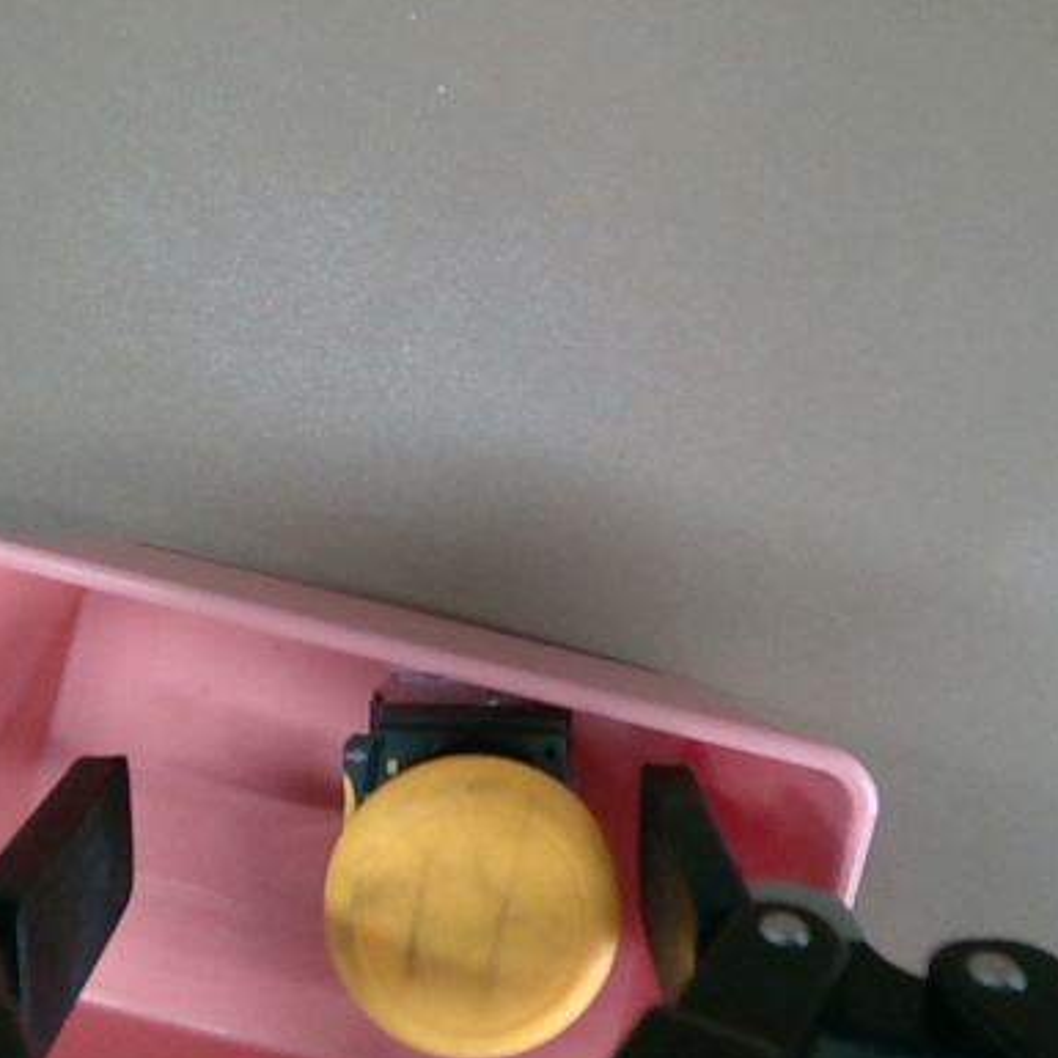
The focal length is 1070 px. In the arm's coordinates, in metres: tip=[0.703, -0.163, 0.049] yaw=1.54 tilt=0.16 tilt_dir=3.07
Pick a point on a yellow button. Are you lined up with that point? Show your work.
Yellow button: at (471, 897)
Spot straight below the gripper: (393, 806)
Offset right in the image ≈ 0.011 m
Offset up in the image ≈ -0.004 m
Image right, in the arm's axes = (cos(yaw), sin(yaw)) = (cos(1.54), sin(1.54)) = (0.031, 1.000)
Image up, in the arm's axes = (-sin(yaw), cos(yaw)) = (-1.000, 0.031)
Move = offset right × image right + offset up × image up = 0.011 × (0.031, 1.000) + (-0.004) × (-1.000, 0.031) = (0.004, 0.011) m
Goal = tip + move = (0.703, -0.163) + (0.004, 0.011) = (0.707, -0.152) m
Distance to move = √(0.004² + 0.011²) = 0.012 m
Lined up (within 0.02 m)? 0.012 < 0.02, so yes
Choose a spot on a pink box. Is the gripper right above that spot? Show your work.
Pink box: at (6, 660)
Spot straight below the gripper: (393, 806)
Offset right in the image ≈ -0.069 m
Offset up in the image ≈ 0.019 m
Image right, in the arm's axes = (cos(yaw), sin(yaw)) = (cos(1.54), sin(1.54)) = (0.031, 1.000)
Image up, in the arm's axes = (-sin(yaw), cos(yaw)) = (-1.000, 0.031)
Move = offset right × image right + offset up × image up = -0.069 × (0.031, 1.000) + 0.019 × (-1.000, 0.031) = (-0.021, -0.068) m
Goal = tip + move = (0.703, -0.163) + (-0.021, -0.068) = (0.682, -0.231) m
Distance to move = √((-0.021)² + (-0.068)²) = 0.071 m
Lined up (within 0.02 m)? 0.071 ≥ 0.02, so no
